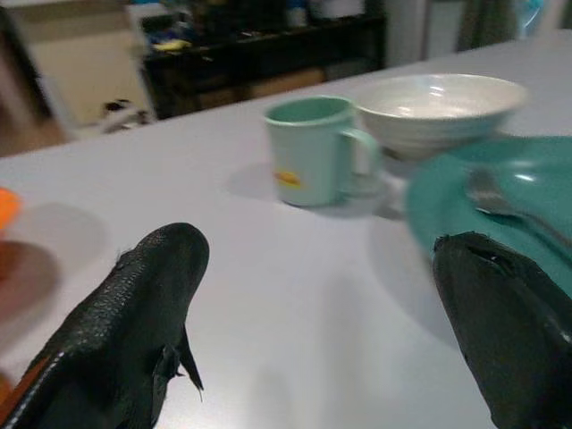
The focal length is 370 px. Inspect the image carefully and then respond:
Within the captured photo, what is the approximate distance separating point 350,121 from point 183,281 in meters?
0.235

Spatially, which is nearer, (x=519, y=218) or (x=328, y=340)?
(x=328, y=340)

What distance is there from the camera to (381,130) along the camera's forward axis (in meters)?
0.336

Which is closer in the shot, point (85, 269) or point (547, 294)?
point (547, 294)

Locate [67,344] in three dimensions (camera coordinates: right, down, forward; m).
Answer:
(-0.034, 0.020, 0.056)

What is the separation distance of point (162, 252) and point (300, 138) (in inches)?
8.96

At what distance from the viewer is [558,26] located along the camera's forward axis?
1.184 m

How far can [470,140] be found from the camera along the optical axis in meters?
0.312

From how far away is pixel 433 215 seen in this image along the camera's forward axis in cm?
24.5

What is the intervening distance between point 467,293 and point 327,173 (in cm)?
23.0

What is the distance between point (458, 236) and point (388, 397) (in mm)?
114

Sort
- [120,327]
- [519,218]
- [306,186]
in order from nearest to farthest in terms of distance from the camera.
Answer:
[120,327]
[519,218]
[306,186]

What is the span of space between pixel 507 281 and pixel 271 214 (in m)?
0.256

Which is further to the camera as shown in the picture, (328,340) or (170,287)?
(328,340)

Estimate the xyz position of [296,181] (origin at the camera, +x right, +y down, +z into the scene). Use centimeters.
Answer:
(0.6, -2.9, 31.6)

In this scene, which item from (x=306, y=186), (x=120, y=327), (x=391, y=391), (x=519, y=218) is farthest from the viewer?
(x=306, y=186)

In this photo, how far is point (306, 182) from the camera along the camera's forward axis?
313 mm

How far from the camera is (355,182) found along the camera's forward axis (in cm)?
31.8

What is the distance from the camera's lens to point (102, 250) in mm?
303

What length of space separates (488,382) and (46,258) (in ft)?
1.083

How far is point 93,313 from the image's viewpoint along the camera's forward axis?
6.1 cm

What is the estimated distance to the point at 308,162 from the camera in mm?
302

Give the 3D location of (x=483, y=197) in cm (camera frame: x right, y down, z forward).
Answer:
(14.6, -1.3, 27.1)
